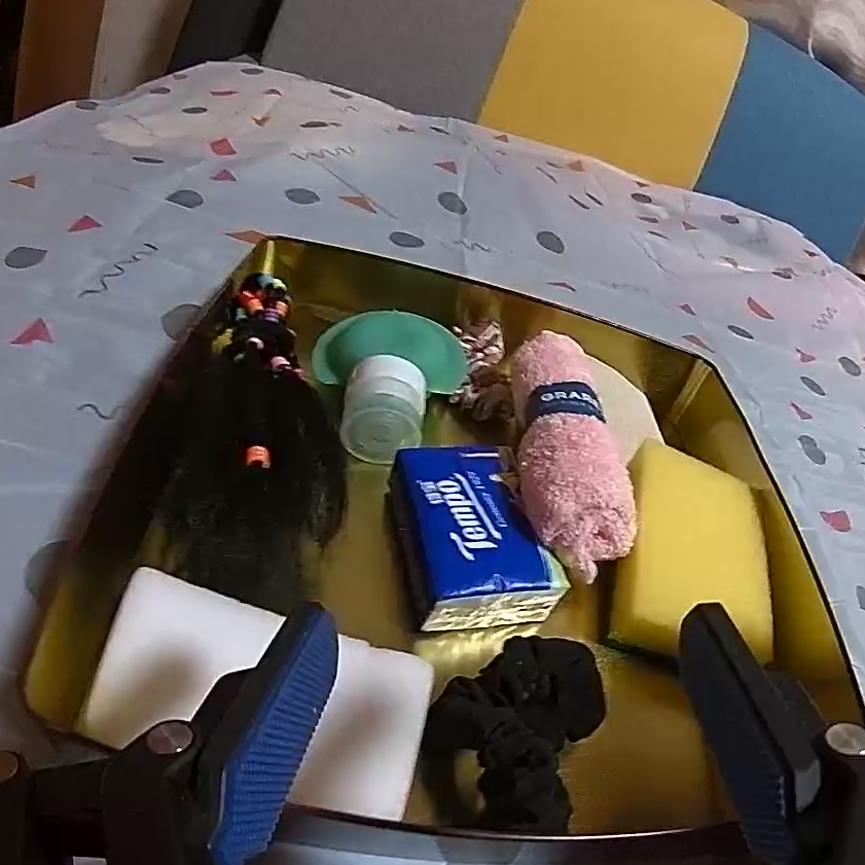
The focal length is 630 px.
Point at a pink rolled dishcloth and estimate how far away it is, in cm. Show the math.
Location: (573, 470)
Edge pixels: (513, 467), (622, 445)
Size in the image = sqrt((622 - 513)^2 + (467 - 445)^2) = 111 px
Real size: about 4.6 cm
Distance from the camera = focal length * real size / size in the image = 630 * 4.6 / 111 = 26.1 cm
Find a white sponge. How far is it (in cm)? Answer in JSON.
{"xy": [182, 655], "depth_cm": 15.6}
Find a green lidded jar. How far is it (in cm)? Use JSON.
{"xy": [383, 408], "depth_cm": 26.3}
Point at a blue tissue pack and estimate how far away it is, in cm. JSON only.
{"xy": [465, 532], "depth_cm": 23.2}
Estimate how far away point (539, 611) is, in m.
0.24
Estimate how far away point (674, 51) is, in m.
0.88
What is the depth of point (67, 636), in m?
0.14
